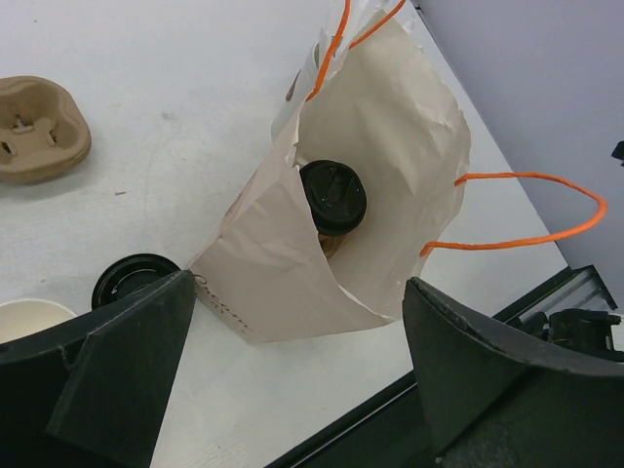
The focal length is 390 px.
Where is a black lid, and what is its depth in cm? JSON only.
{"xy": [332, 185], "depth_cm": 41.9}
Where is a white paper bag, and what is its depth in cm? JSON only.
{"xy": [384, 117], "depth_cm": 37.7}
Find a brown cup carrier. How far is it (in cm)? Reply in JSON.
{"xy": [44, 131], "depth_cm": 41.9}
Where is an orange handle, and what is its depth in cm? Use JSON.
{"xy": [336, 39], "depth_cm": 22.5}
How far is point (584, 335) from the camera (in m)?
0.477
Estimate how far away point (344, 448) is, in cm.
44.7
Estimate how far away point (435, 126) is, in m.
0.333
